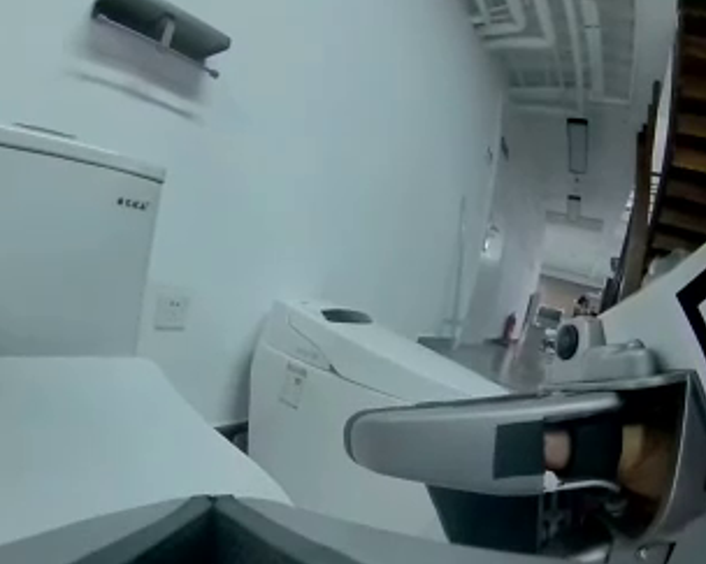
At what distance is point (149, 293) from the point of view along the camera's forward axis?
2.260 ft

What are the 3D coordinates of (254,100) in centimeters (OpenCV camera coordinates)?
(-22.6, -48.1, 86.1)

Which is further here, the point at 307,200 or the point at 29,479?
the point at 307,200

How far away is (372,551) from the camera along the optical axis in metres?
0.07

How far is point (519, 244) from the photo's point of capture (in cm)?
451.9

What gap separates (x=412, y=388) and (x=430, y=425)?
2.070 feet

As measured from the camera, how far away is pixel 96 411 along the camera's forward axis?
0.860 ft

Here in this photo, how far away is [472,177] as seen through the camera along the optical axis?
249.4 centimetres

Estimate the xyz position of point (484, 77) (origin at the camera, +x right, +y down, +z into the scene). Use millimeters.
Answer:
(1031, -1458, 2566)

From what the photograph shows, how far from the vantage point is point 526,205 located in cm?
450.9

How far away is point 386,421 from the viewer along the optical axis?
135 millimetres

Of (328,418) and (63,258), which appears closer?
(63,258)

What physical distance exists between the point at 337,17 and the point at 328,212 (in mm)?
671

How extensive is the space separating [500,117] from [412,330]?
2.12 meters

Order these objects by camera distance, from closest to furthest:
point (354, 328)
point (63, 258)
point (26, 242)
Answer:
point (26, 242)
point (63, 258)
point (354, 328)

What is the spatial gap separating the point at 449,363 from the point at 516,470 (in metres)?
0.92

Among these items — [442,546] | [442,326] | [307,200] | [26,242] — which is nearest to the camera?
[442,546]

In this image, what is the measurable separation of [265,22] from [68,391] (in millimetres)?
1019

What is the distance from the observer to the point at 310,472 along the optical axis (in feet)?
2.69

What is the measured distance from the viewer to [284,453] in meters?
0.85

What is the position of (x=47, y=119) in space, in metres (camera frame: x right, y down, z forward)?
(-0.511, -0.325, 0.447)

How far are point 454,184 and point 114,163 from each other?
2063mm

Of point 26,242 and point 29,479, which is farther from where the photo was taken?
point 26,242
